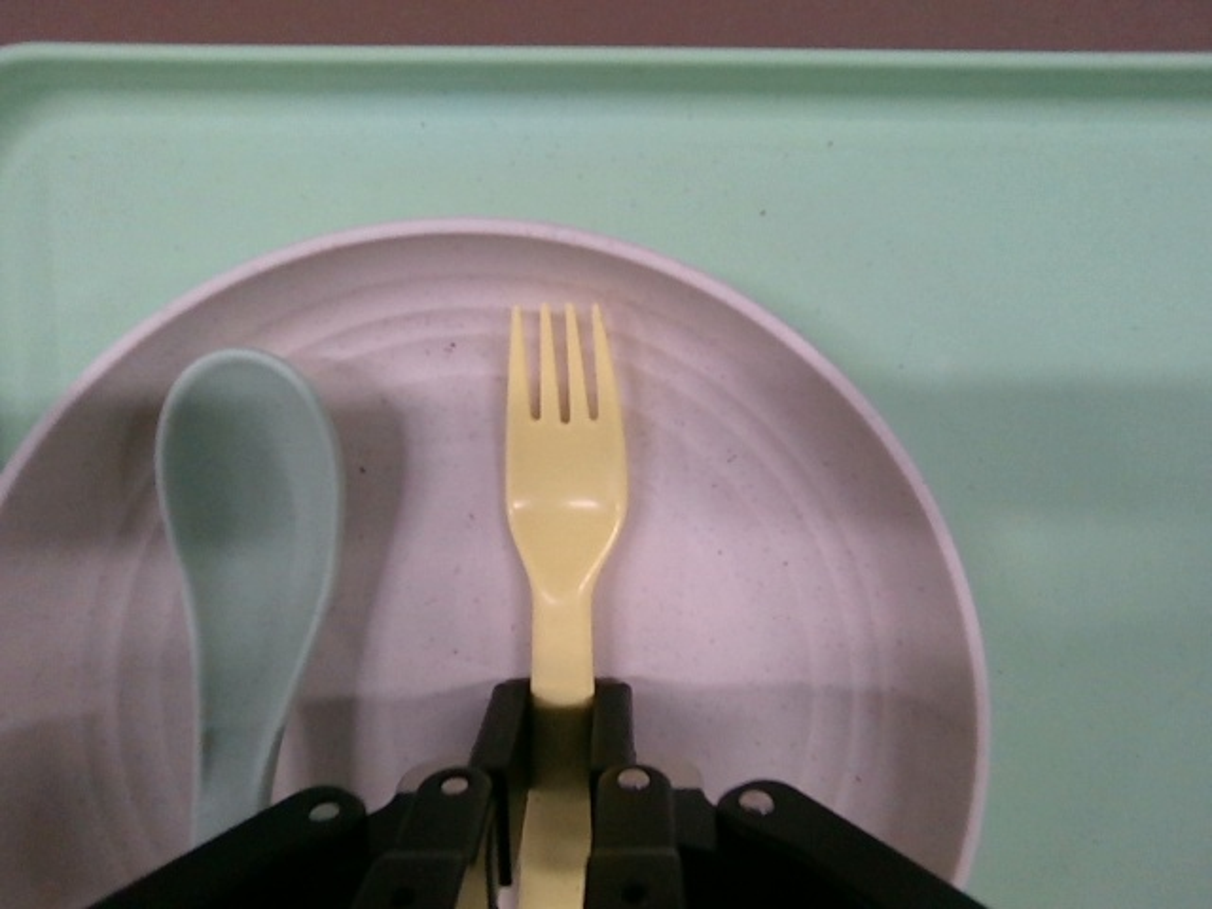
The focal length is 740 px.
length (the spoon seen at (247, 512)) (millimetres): 80
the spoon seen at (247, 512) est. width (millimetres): 30
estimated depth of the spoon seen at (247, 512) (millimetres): 148
